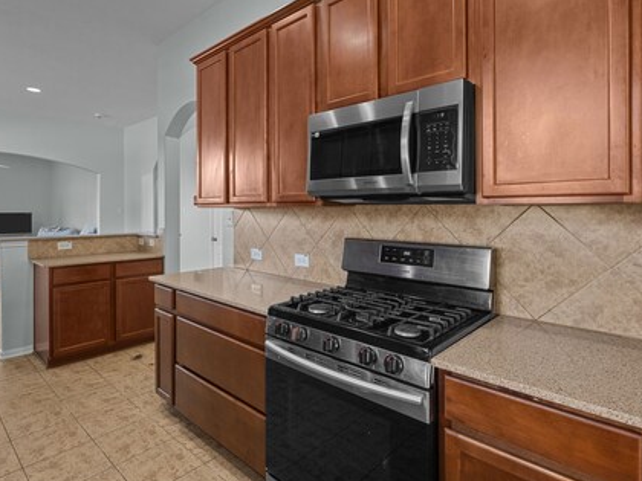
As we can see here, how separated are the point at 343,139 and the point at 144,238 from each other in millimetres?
3269

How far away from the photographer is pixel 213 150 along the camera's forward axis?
2.73 meters

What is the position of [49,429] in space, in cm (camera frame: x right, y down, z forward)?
(-171, 118, 258)

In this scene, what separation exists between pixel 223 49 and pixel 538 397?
2.50 m

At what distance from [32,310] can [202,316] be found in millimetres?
2593

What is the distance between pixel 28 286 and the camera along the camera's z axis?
12.4 ft

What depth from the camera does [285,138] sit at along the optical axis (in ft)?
7.31

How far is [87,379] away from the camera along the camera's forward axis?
3312mm

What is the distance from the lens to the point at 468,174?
1.53 m

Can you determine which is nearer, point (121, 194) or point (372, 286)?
point (372, 286)

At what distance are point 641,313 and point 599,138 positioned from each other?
64 cm

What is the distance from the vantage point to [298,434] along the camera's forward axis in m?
1.76

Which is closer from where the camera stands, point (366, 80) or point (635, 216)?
point (635, 216)

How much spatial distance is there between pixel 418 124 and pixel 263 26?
1.26 metres

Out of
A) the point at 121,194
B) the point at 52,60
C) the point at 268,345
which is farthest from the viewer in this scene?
the point at 121,194

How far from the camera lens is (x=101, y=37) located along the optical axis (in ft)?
12.7

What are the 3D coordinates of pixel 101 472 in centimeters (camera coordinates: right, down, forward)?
(-116, 122, 219)

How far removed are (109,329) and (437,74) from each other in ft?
11.8

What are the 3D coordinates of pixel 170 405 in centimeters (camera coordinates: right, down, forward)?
(-102, 110, 280)

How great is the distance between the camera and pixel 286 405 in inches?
70.8

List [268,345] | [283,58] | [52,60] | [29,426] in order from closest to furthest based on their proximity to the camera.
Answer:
[268,345] < [283,58] < [29,426] < [52,60]

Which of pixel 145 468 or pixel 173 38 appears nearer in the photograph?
pixel 145 468

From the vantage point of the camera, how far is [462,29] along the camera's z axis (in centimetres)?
154
